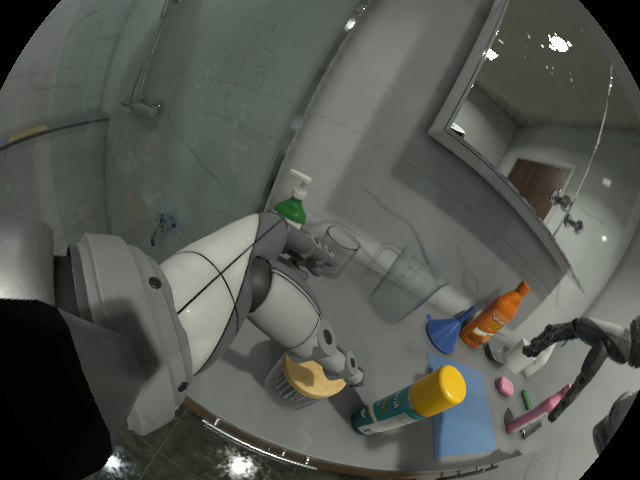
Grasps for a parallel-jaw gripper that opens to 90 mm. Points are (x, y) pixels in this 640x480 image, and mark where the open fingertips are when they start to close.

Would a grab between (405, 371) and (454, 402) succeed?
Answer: Yes

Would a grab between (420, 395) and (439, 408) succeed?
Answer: No

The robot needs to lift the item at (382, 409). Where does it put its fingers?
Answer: [[420, 369], [442, 420]]

